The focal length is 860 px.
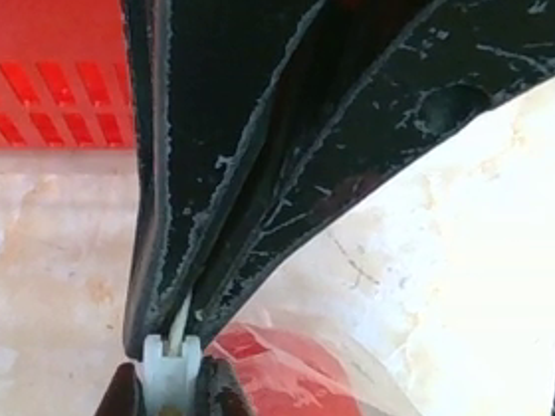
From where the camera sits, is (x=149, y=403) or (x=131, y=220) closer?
(x=149, y=403)

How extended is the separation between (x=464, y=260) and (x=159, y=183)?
30.7 centimetres

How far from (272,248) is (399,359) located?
10.77 inches

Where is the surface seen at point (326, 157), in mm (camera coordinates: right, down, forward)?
(6, -6, 108)

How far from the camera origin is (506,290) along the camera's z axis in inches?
15.65

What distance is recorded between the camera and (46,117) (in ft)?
1.193

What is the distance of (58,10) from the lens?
0.271 meters

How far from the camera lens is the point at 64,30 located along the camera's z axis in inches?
11.24

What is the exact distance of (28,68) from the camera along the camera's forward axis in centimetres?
31.4

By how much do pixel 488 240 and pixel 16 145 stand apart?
22.5cm

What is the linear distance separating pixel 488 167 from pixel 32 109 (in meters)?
0.212

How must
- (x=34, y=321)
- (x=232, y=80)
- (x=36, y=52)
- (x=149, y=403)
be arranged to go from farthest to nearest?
(x=34, y=321)
(x=36, y=52)
(x=149, y=403)
(x=232, y=80)

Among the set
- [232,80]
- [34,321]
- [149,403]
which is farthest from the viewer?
[34,321]

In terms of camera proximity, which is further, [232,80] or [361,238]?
[361,238]

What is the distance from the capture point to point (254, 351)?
0.873 feet

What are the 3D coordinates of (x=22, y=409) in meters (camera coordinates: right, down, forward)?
(-0.116, 0.091, 0.374)

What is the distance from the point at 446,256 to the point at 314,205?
0.969 ft

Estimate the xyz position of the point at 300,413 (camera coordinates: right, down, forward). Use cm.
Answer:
(0.6, 6.1, 25.1)

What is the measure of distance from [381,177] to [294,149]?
1.3cm

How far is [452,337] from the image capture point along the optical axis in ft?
1.277

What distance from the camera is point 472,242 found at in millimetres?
405

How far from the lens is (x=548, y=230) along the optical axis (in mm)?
407
